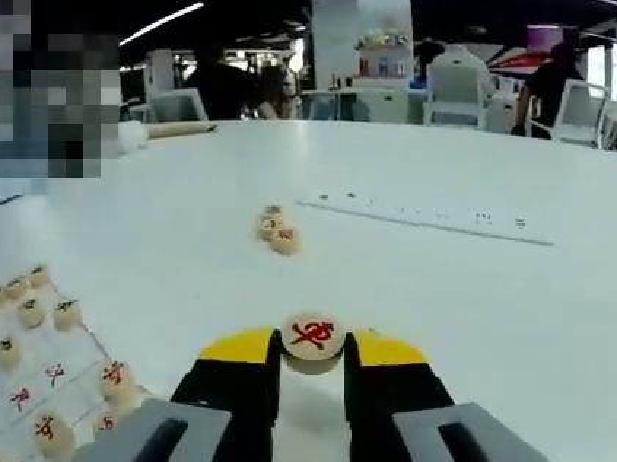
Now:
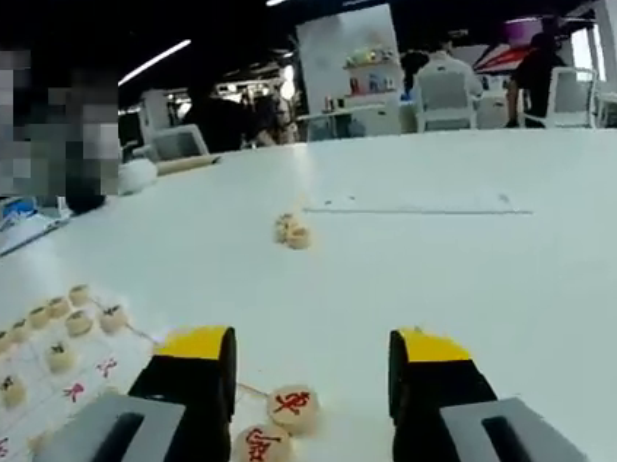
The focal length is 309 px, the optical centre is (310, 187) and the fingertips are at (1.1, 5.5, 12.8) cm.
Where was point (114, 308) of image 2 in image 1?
[69, 302]
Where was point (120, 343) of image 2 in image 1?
[70, 347]
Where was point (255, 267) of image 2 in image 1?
[231, 268]
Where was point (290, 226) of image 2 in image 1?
[277, 224]
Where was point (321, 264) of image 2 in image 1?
[308, 279]
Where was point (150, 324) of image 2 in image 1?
[103, 328]
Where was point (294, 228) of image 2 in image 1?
[281, 228]
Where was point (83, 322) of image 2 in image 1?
[35, 315]
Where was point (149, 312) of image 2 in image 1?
[106, 312]
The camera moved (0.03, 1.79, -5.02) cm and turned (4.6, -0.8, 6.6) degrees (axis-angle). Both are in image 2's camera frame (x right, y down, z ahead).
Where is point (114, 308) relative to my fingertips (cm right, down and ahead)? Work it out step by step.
In image 1: (69, 302)
Lens distortion: too large to triangulate
Depth by eye: about 21.7 cm
Right of the camera: about -17.4 cm
Down from the camera: about 10.7 cm
From the fingertips = (right, down, depth) - fingertips = (-17.4, 10.7, 21.7) - (1.1, 5.5, 12.8) = (-18.5, 5.2, 8.9) cm
If I closed now, would that point be between the fingertips? no
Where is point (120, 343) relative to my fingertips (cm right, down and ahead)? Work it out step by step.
In image 1: (70, 347)
Lens distortion: too large to triangulate
Depth by eye: about 18.7 cm
Right of the camera: about -15.1 cm
Down from the camera: about 12.4 cm
From the fingertips = (right, down, depth) - fingertips = (-15.1, 12.4, 18.7) - (1.1, 5.5, 12.8) = (-16.2, 6.9, 5.9) cm
If I closed now, would that point be between the fingertips? no
